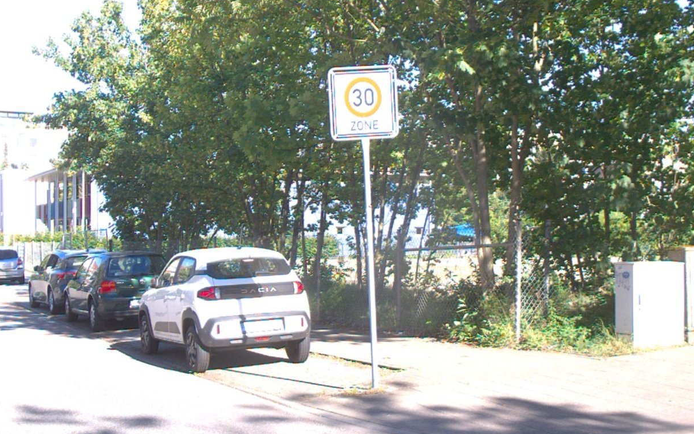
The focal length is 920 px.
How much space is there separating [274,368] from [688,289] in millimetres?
5161

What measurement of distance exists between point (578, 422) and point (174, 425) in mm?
3398

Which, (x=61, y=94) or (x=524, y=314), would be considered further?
(x=61, y=94)

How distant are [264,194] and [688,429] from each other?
15.8 m

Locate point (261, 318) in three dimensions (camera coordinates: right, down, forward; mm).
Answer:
(-1056, 1194, 11325)

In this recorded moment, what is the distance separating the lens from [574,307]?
1237 centimetres

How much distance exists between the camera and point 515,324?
12.2 meters

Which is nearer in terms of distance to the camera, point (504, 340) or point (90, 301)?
point (504, 340)

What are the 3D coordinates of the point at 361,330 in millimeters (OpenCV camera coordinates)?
(234, 1775, 15138)

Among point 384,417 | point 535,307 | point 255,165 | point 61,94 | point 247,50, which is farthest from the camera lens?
point 61,94

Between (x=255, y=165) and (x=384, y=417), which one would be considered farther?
(x=255, y=165)

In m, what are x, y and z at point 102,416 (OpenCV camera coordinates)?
(-2.26, 1.75, 8.36)

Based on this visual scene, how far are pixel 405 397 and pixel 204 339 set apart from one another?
3.43 m

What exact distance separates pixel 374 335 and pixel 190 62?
9.97 meters

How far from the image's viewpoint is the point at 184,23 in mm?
14146

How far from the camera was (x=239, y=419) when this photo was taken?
26.4ft

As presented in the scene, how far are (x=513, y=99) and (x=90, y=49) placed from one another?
19.0 metres

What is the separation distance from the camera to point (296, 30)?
1671 cm

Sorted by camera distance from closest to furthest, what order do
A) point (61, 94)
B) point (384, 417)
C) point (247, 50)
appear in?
point (384, 417) → point (247, 50) → point (61, 94)

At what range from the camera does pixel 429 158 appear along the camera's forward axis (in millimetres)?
17046

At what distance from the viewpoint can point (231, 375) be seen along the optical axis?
36.3 feet

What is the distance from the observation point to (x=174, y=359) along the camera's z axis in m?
12.9

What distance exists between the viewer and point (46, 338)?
16.1m
